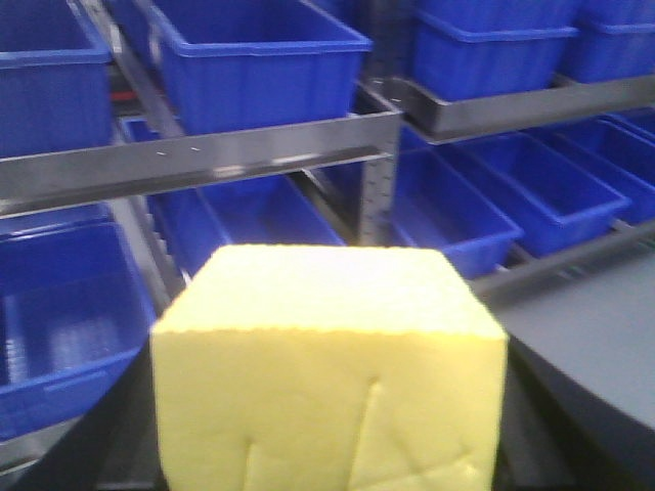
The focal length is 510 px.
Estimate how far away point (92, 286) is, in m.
1.371
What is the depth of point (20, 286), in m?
1.318
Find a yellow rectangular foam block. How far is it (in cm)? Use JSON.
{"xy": [328, 358], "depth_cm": 7.9}
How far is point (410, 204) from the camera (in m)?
1.835
